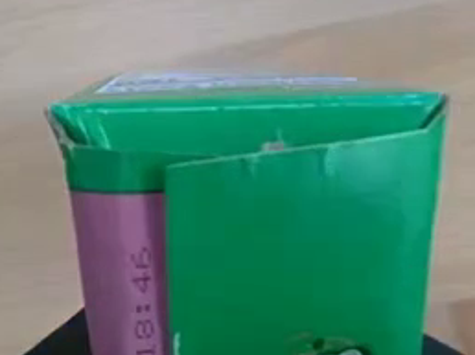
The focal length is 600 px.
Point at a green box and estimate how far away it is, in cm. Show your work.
Pixel: (315, 254)
Edges: (87, 310), (424, 310)
Apparent size = 424 - 87 = 337 px
Physical size: about 3.8 cm
Depth = focal length * physical size / apparent size = 600 * 3.8 / 337 = 6.8 cm
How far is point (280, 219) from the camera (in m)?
0.063
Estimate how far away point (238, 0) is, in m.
0.227
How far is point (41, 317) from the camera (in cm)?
23.5
